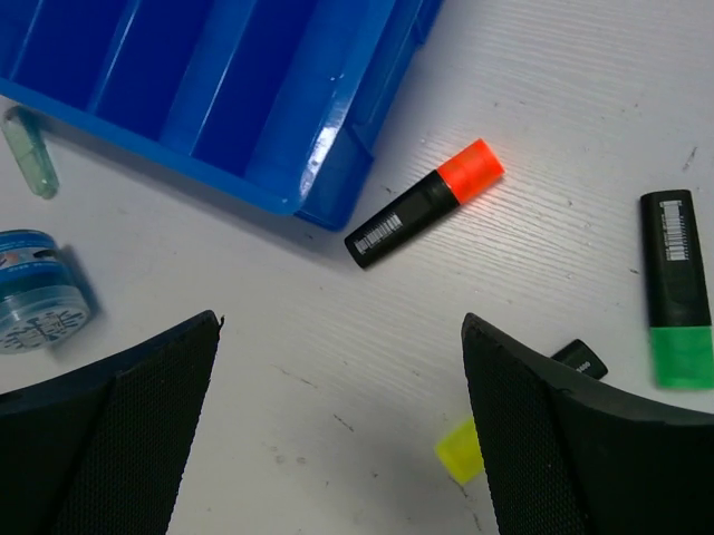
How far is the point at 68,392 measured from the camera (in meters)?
0.08

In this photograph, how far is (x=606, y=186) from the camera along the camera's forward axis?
0.25m

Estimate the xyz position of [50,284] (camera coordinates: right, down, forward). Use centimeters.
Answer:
(-22.0, 0.8, 31.0)

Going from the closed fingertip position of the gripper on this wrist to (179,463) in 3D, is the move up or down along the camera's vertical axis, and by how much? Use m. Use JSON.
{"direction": "down", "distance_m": 0.035}

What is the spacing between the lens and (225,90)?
26.3cm

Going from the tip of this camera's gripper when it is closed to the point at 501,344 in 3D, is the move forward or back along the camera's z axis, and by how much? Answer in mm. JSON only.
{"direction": "back", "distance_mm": 35}

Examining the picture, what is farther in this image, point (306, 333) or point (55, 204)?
point (55, 204)

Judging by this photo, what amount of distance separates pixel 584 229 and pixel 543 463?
202mm

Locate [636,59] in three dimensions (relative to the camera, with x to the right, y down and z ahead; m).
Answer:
(0.161, -0.124, 0.249)

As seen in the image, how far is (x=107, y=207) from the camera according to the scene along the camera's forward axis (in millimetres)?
349

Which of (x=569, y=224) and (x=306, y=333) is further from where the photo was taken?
(x=306, y=333)

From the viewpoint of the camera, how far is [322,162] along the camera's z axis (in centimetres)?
21.1

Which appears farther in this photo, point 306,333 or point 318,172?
point 306,333

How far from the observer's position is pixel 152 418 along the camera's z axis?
0.10 meters

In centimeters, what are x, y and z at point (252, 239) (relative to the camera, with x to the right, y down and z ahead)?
(-7.4, -2.5, 31.1)

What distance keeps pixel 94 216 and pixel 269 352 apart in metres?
0.19

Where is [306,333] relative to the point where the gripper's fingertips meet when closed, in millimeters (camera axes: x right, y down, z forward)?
(-28, 24, 146)

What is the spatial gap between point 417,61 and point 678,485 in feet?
0.93

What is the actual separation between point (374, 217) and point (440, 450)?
0.15 m

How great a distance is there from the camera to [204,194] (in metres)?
0.32

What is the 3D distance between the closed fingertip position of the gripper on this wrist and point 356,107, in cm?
12.0

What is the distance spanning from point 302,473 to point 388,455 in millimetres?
61

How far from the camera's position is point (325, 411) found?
28.8 centimetres

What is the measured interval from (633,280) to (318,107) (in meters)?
0.22

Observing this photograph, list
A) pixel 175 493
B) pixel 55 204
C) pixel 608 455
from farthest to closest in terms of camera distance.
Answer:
pixel 55 204 > pixel 175 493 > pixel 608 455

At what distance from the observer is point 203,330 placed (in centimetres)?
13.6

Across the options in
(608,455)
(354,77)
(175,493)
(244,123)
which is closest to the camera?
(608,455)
